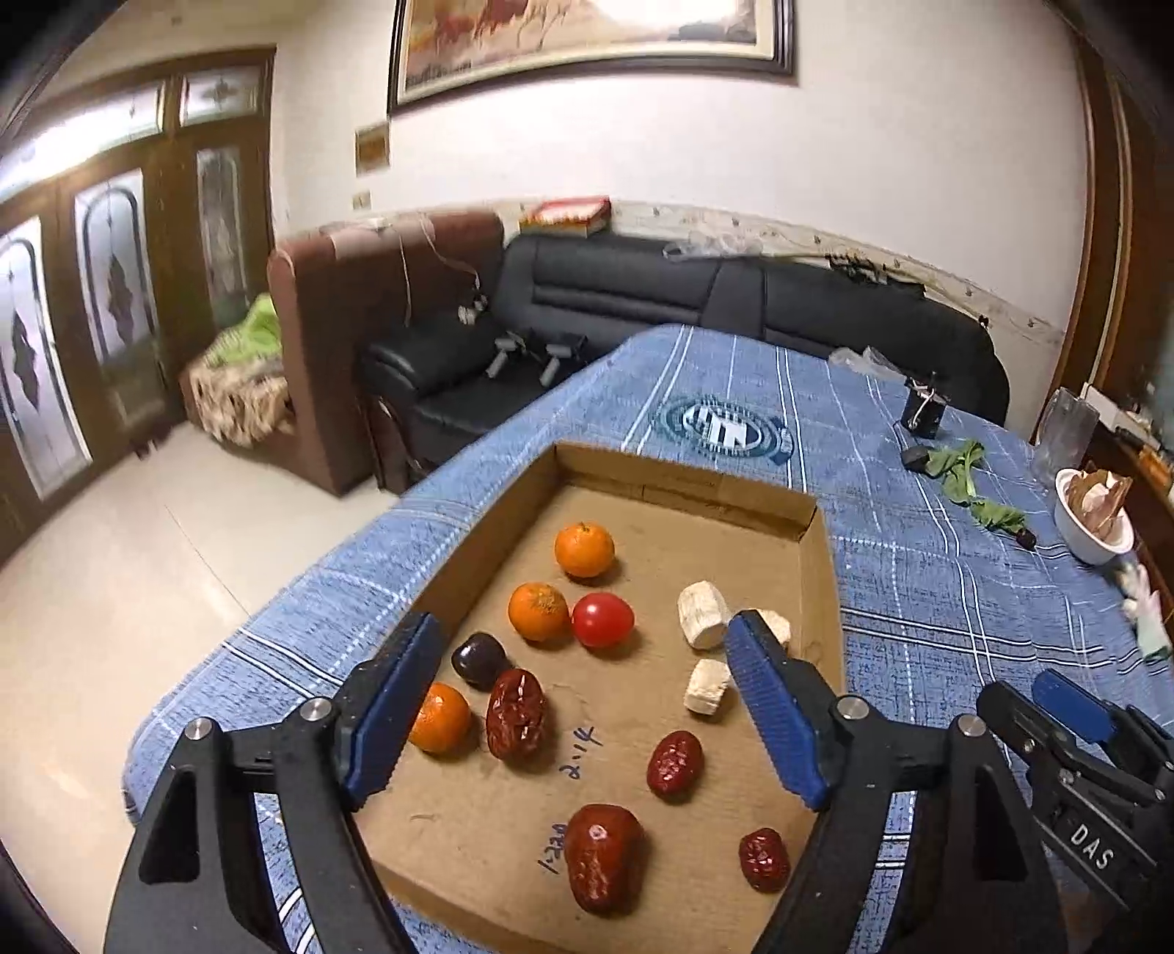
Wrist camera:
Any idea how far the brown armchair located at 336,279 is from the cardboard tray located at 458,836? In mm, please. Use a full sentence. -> As the crow flies, the brown armchair located at 336,279 to the cardboard tray located at 458,836 is 1452 millimetres.
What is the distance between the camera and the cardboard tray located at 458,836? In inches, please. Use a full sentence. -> Along the camera's viewing axis, the cardboard tray located at 458,836 is 5.7 inches out.
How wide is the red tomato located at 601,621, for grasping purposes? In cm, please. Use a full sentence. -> Edge to edge, the red tomato located at 601,621 spans 3.2 centimetres.
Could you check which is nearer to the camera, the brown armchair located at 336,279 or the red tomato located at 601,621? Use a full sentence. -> In the depth comparison of the brown armchair located at 336,279 and the red tomato located at 601,621, the closer one is the red tomato.
